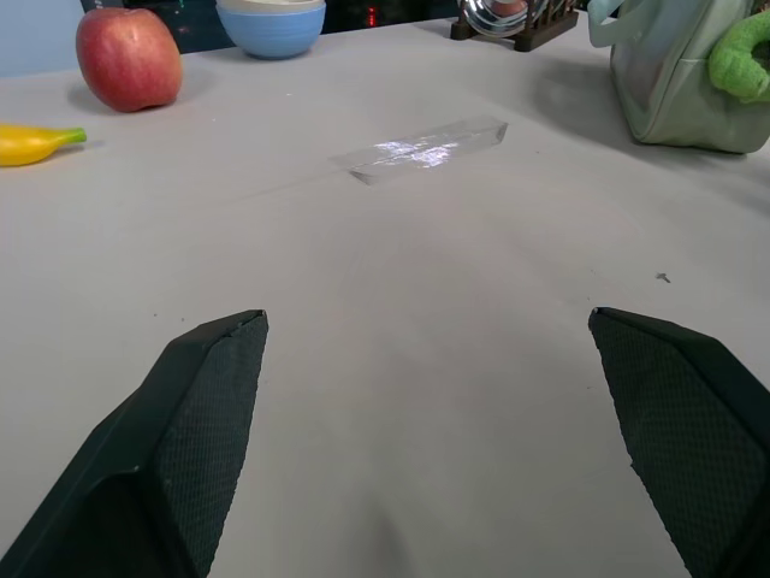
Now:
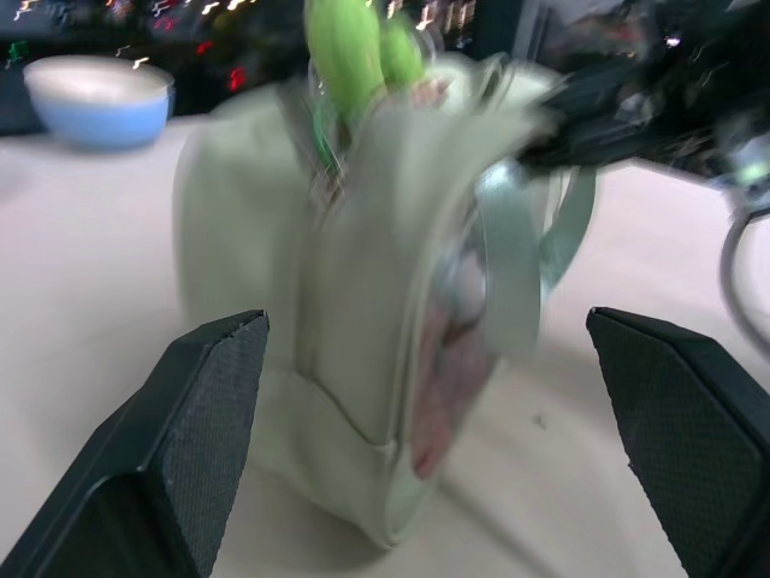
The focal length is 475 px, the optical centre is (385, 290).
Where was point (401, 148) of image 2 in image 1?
out of view
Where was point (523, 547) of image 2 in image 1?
hidden
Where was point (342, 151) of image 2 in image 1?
out of view
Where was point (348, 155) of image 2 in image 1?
out of view
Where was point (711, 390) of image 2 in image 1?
on the gripper
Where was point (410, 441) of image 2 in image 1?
moved
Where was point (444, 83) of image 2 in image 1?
out of view
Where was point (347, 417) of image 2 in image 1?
moved
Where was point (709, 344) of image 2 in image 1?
on the gripper
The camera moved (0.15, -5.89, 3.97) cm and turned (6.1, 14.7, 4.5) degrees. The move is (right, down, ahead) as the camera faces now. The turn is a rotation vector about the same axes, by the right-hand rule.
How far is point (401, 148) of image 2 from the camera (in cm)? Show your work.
Same point in image 1: out of view, so can't triangulate
Estimated depth ≈ 13.2 cm
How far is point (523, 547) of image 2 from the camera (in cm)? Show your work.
Same point in image 1: hidden, so can't triangulate
Estimated depth ≈ 19.6 cm
